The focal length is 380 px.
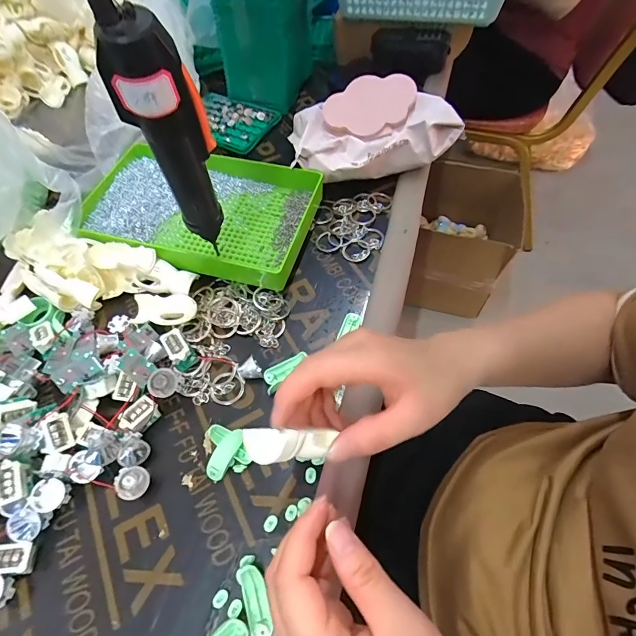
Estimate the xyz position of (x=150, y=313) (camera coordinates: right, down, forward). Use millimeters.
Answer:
(-161, -4, 366)

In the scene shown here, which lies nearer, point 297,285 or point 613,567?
point 613,567

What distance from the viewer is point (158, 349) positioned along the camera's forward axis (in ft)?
1.100

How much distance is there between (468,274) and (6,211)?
953 mm

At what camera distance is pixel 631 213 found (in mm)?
1391

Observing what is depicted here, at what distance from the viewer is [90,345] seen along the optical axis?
348 mm

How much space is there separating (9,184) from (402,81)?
413 mm

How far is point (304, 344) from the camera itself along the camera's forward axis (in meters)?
0.358

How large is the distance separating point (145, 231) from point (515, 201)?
3.721 feet

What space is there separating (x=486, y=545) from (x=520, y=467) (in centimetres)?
7.0

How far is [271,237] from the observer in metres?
0.410

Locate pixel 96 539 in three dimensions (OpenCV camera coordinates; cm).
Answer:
(-16.4, 16.4, 28.0)

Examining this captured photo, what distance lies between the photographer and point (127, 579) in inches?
10.47

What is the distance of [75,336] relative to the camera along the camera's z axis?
35.3cm

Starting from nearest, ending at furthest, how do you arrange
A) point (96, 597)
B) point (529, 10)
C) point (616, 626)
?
point (616, 626), point (96, 597), point (529, 10)

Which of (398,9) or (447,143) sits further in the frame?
(398,9)

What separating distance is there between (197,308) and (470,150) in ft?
4.797

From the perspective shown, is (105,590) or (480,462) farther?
(480,462)

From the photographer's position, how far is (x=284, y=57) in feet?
1.598

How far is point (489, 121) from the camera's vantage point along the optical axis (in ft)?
3.205

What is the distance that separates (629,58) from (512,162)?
2.262ft

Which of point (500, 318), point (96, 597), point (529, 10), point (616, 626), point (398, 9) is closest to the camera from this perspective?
point (616, 626)

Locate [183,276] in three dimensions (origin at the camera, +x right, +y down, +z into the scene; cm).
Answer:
(-13.7, -4.2, 38.5)
